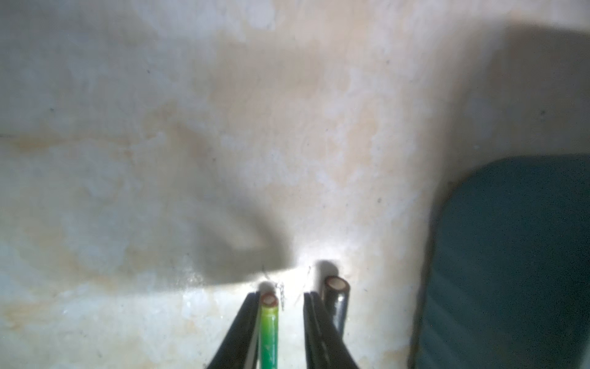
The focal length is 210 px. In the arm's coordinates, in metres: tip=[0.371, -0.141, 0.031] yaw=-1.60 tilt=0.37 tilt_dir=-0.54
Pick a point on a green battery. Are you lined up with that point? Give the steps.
Green battery: pixel (269, 325)
Spot straight below the gripper: (282, 281)
Offset right in the picture ≈ -0.008 m
Offset up in the picture ≈ -0.016 m
Picture right, in the arm's axes = (cos(yaw), sin(yaw)) = (cos(-1.60), sin(-1.60)) = (-0.029, -1.000)
Picture up, in the arm's axes = (-sin(yaw), cos(yaw)) = (1.000, -0.029)
Move = offset right · picture right + offset up · picture up = -0.008 · (-0.029, -1.000) + (-0.016) · (1.000, -0.029) = (-0.016, 0.008) m
Target = tip + move = (0.371, -0.141) + (-0.016, 0.008) = (0.355, -0.133) m
Length of the move = √((-0.016)² + 0.008²) = 0.018 m
Lined up (within 0.02 m)? 0.018 < 0.02, so yes
